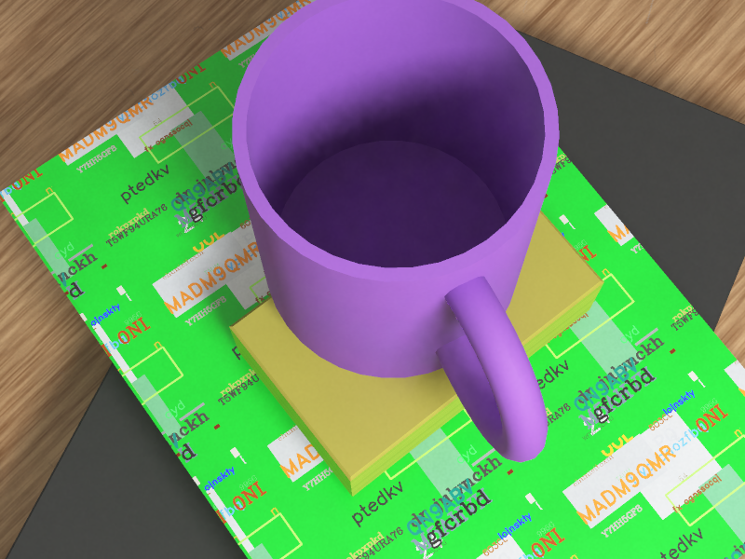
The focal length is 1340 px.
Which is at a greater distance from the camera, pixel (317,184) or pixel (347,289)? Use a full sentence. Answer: Ranking pixel (317,184) and pixel (347,289) by depth, the farther comes out as pixel (317,184).
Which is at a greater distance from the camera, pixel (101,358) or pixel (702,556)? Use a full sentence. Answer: Ranking pixel (101,358) and pixel (702,556) by depth, the farther comes out as pixel (101,358).
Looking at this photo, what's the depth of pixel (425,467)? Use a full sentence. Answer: The camera's distance to pixel (425,467) comes out to 376 mm.
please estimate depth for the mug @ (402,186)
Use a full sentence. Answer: Looking through the camera, the mug @ (402,186) is about 367 mm away.
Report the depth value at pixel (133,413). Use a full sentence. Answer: The estimated depth of pixel (133,413) from the camera is 410 mm.
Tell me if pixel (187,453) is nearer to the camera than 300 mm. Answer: No
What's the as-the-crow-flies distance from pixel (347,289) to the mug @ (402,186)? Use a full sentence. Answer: The Euclidean distance from pixel (347,289) to the mug @ (402,186) measures 88 mm.
